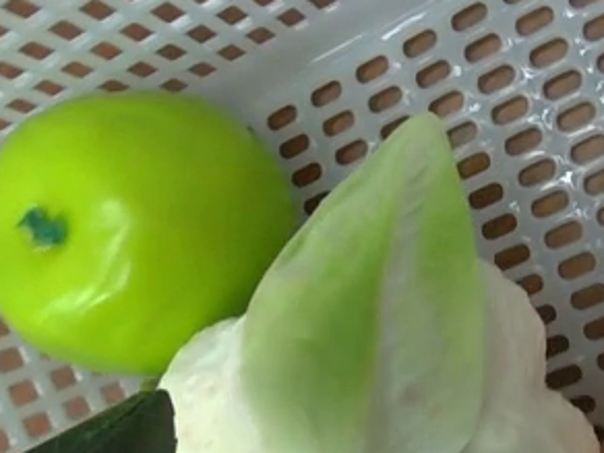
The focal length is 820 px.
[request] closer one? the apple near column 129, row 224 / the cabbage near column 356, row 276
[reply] the cabbage
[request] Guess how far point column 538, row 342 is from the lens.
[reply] 173mm
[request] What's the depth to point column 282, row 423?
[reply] 162mm
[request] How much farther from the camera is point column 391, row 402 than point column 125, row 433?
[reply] 29mm
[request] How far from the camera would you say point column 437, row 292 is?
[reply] 158mm
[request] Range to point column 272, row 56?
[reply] 243mm
